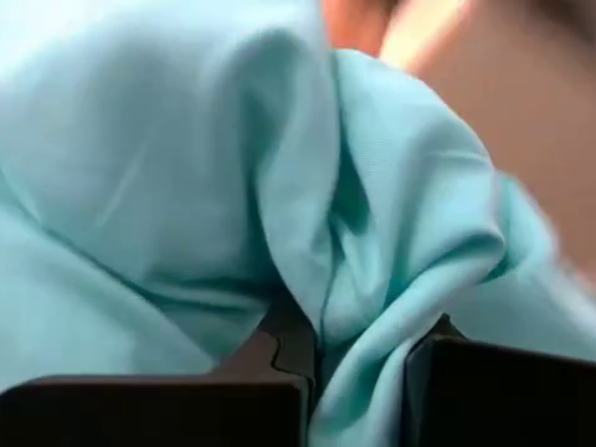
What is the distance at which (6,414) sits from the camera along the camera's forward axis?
0.035 meters

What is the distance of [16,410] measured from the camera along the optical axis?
3.5 centimetres

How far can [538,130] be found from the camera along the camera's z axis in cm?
31.9

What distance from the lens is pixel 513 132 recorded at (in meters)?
0.325

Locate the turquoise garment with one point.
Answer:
(319, 304)

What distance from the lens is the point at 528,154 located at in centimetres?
33.8

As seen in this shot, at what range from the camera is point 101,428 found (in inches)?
1.43

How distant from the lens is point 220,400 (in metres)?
0.036

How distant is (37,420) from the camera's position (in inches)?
1.41
